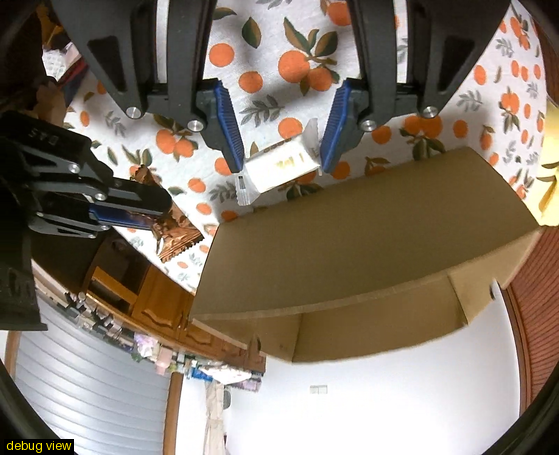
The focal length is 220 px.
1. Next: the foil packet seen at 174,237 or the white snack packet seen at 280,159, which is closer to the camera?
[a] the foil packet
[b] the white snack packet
[b] the white snack packet
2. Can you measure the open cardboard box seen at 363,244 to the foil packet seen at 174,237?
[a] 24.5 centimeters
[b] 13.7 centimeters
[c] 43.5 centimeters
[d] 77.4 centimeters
[b] 13.7 centimeters
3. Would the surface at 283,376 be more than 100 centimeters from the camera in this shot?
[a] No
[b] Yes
[b] Yes
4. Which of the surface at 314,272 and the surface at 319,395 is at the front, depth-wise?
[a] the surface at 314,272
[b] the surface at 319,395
[a] the surface at 314,272
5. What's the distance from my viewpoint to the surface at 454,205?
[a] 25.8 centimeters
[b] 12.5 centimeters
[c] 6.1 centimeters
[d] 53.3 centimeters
[b] 12.5 centimeters
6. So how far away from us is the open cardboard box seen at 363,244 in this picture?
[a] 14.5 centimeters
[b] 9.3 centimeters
[a] 14.5 centimeters
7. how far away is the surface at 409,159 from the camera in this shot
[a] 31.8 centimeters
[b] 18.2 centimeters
[b] 18.2 centimeters
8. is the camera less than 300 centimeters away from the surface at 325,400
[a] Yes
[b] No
[a] Yes
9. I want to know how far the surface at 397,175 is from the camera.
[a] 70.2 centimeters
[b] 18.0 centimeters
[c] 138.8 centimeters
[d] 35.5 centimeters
[b] 18.0 centimeters
